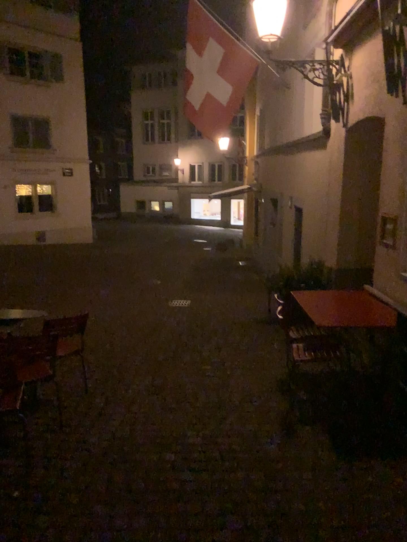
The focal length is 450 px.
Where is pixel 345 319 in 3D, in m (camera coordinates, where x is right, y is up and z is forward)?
(1.22, -0.47, 3.84)

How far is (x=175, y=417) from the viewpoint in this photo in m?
3.48

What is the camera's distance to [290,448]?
2963 millimetres

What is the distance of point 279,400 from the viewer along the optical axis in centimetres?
374

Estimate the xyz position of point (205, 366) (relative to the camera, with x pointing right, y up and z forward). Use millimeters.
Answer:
(31, -1043, 4637)

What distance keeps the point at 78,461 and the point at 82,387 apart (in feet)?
4.18

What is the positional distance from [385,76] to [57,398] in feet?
13.1

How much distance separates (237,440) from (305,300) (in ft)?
5.70

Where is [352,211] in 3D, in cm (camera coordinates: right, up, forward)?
(162, 58, 489)

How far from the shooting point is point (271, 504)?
2.40m

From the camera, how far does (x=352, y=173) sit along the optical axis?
4.83 meters

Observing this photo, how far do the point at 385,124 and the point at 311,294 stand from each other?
5.86ft

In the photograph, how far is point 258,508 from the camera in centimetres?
237

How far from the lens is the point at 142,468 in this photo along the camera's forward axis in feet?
9.14

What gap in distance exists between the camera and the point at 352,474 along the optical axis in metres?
2.66

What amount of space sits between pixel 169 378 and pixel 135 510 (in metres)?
1.94

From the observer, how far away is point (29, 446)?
2998 millimetres
